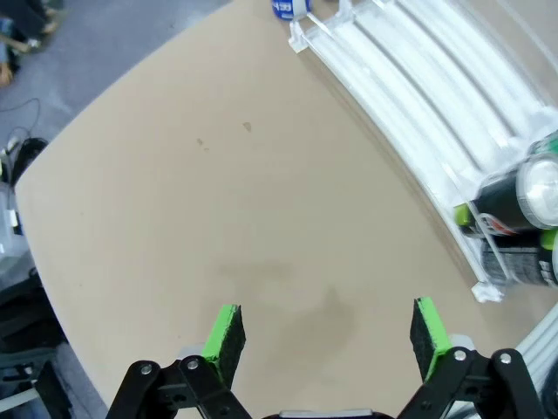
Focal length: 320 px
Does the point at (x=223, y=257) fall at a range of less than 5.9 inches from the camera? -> No
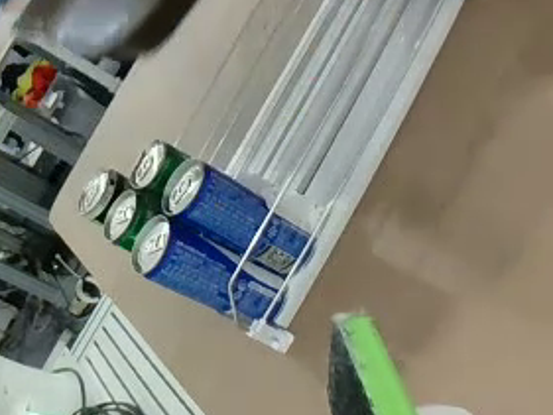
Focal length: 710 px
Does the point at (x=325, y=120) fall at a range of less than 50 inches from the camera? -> Yes
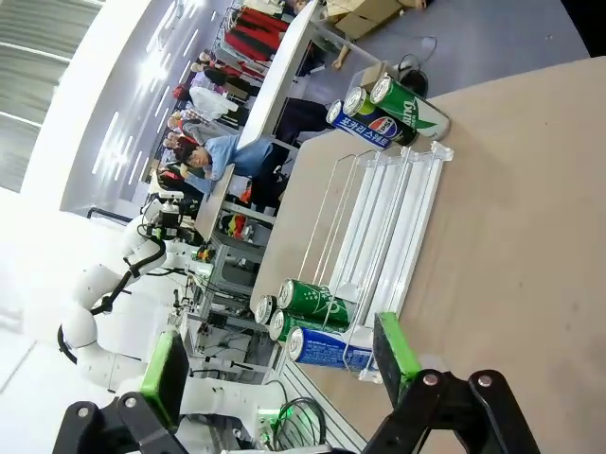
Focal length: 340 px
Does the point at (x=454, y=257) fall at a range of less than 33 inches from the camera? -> Yes
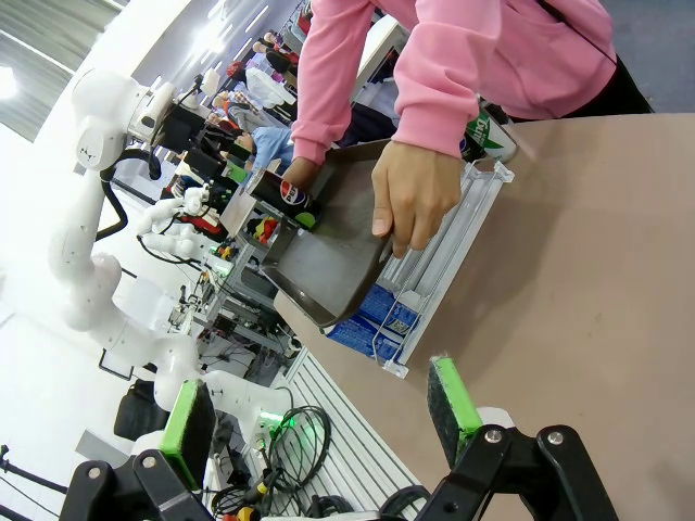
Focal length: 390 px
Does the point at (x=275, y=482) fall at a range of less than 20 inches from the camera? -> No
